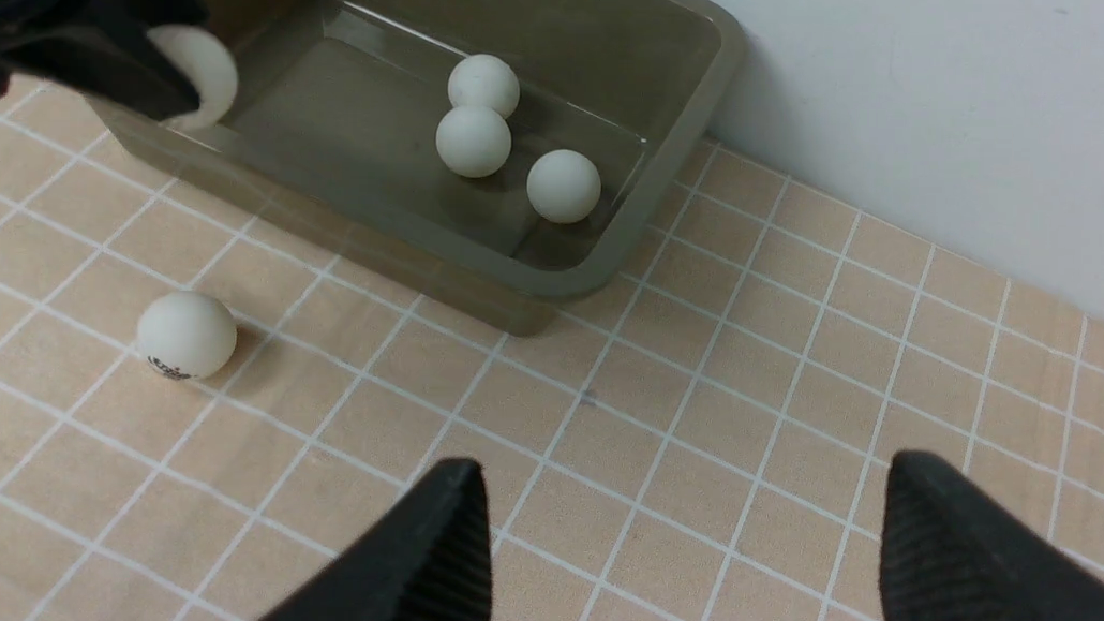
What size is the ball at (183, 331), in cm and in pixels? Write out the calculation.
Real span ≈ 4.0 cm
Endpoints: (154, 302), (220, 368)
Apparent span = √((220 - 154)² + (368 - 302)²) = 93 px
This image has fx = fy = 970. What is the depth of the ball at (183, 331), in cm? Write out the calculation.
Distance from the camera = focal length · real span / apparent span = 970 · 4.0 / 93 = 41.7 cm
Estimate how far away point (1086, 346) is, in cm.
56.5
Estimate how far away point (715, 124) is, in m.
0.612
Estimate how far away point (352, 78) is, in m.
0.580
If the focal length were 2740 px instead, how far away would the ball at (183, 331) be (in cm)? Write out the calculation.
Distance from the camera = focal length · real span / apparent span = 2740 · 4.0 / 93 = 117.8 cm
